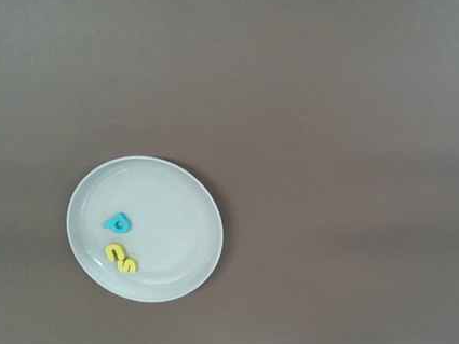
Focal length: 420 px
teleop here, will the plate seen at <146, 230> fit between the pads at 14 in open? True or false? true
